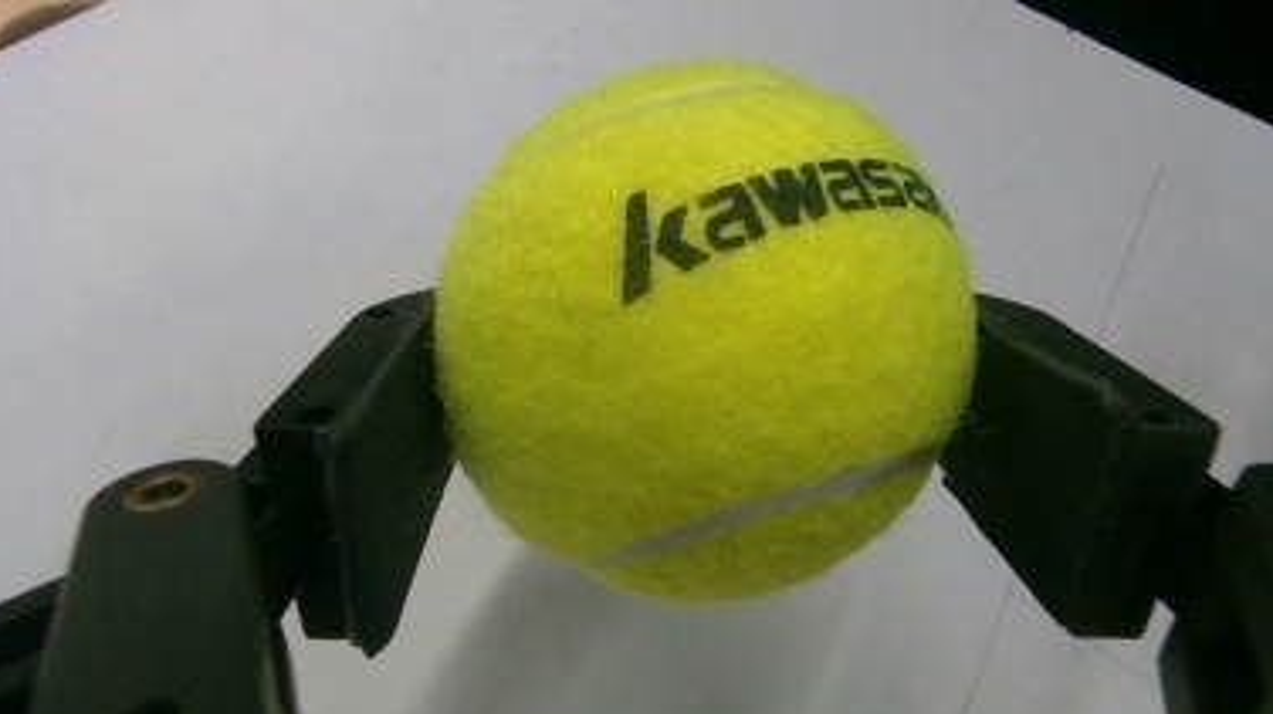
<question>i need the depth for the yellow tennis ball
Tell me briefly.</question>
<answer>It's about 2.8 in away.</answer>
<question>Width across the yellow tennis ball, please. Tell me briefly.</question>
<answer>I'd put it at 2.4 in.</answer>
